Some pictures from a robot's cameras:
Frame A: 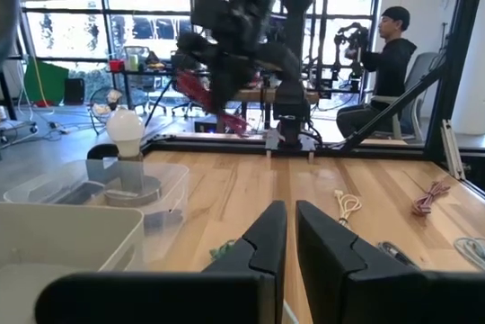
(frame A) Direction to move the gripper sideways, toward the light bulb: left.
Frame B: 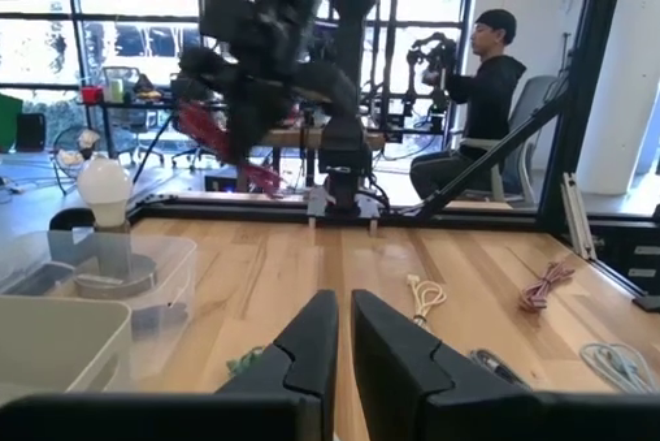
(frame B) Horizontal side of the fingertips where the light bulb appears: left
